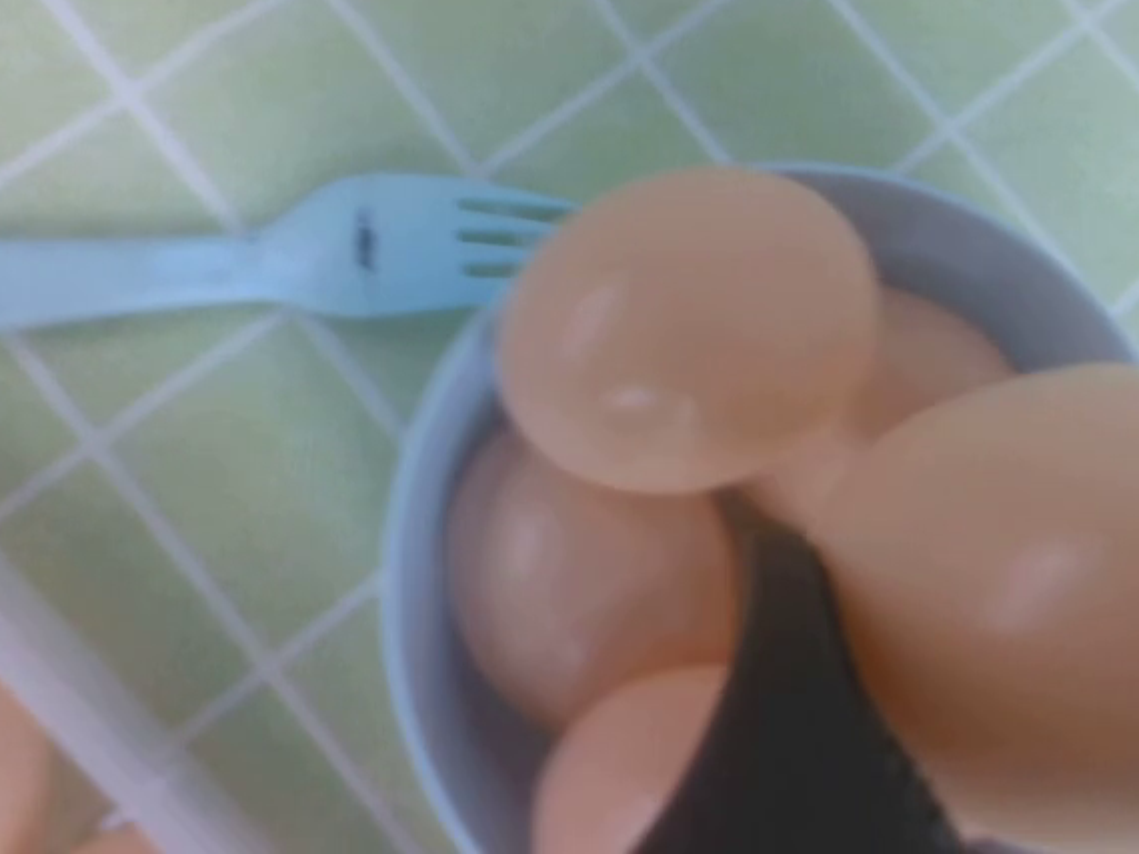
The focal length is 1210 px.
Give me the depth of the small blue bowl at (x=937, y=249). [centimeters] It's about 19.6 centimeters away.
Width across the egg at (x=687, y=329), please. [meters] Something like 0.053 meters.
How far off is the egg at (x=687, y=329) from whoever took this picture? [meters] About 0.156 meters.
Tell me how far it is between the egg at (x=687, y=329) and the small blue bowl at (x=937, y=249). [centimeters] It comes to 6.1 centimeters.
